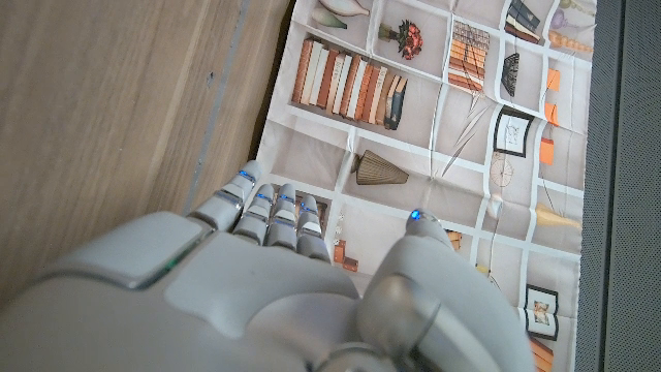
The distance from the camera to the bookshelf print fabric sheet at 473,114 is 56.9 centimetres.
